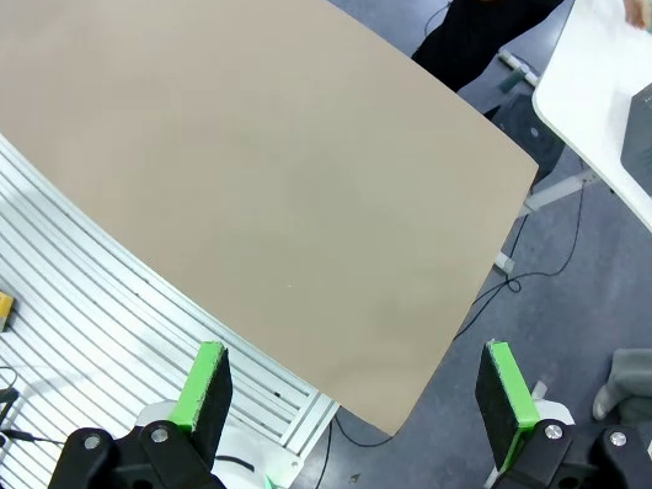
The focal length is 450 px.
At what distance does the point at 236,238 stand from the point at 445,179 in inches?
14.92

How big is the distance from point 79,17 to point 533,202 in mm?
1305

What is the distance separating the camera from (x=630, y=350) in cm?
170.9

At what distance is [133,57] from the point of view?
68.9 centimetres

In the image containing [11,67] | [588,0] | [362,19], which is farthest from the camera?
[362,19]

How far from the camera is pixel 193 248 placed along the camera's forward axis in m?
0.652

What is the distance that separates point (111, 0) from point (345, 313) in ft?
2.379

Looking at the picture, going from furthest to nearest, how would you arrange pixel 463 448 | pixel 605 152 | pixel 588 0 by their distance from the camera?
1. pixel 463 448
2. pixel 588 0
3. pixel 605 152

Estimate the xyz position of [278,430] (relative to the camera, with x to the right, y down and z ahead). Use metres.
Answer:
(-0.086, 0.333, 0.752)

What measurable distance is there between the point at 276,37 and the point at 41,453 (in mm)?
887

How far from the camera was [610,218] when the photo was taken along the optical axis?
1.979m

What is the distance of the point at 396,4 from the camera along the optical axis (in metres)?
1.933

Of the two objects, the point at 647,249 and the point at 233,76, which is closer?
the point at 233,76

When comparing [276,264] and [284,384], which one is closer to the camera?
[276,264]

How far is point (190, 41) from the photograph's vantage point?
717mm

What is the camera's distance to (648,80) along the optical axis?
1.030 m

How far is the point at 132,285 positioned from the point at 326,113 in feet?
1.502

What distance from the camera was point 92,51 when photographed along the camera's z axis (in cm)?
67.3

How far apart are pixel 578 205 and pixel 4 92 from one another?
2252 millimetres

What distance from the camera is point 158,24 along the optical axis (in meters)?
0.711

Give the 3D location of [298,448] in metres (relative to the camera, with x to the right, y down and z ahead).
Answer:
(-0.052, 0.370, 0.752)

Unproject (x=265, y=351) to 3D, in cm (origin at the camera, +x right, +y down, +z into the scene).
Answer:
(-9.0, 15.8, 64.3)
